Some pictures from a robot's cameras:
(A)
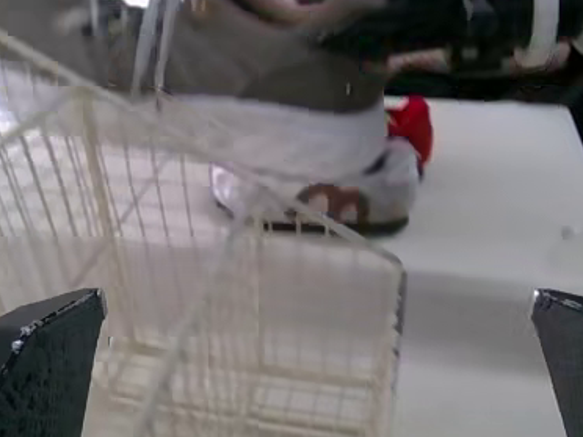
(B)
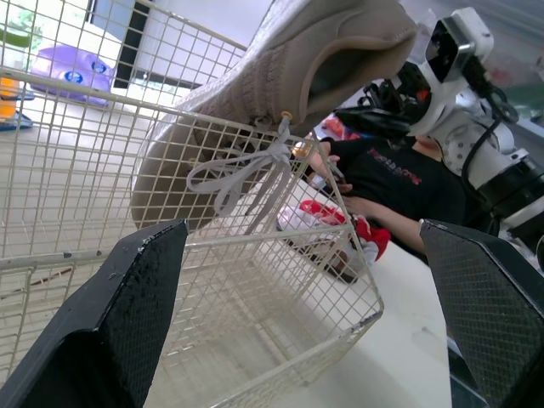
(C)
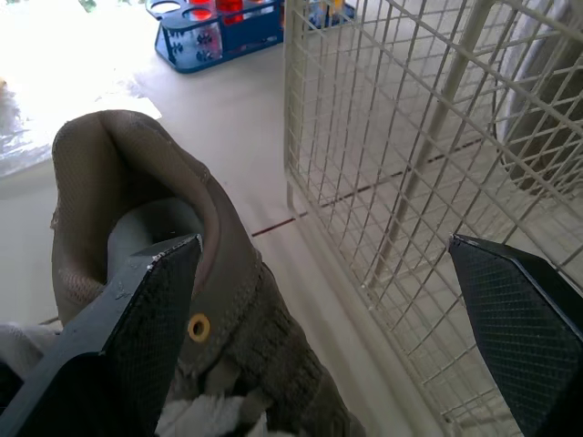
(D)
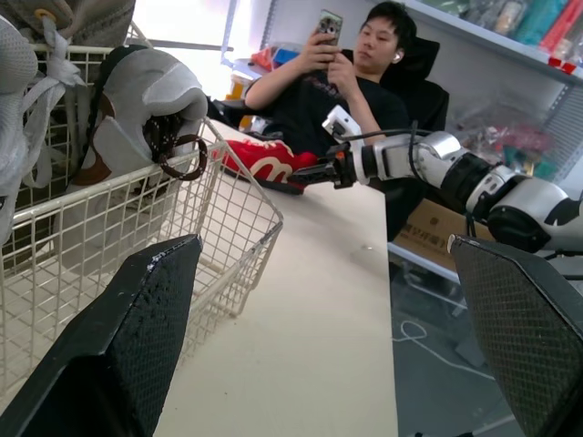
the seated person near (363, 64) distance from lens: 51.5 in
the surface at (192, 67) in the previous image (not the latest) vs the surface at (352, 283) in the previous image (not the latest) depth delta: 6.0 in
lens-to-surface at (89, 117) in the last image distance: 8.2 in
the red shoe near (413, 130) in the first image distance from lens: 20.4 in
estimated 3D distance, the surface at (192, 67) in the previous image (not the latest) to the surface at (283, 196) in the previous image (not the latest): 8.1 in
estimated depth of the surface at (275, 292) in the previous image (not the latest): 5.6 in
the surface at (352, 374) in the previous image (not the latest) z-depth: 7.2 in
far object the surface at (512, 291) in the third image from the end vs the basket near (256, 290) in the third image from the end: the basket near (256, 290) in the third image from the end
